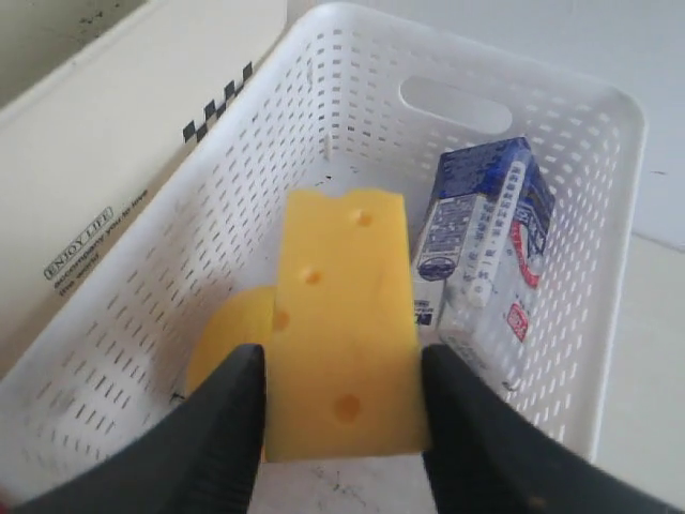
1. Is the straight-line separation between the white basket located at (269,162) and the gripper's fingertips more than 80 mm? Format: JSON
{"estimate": true}
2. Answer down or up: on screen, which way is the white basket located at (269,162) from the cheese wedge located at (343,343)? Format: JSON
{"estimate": "up"}
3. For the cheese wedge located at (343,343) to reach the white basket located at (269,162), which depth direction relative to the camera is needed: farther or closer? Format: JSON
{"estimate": "farther"}
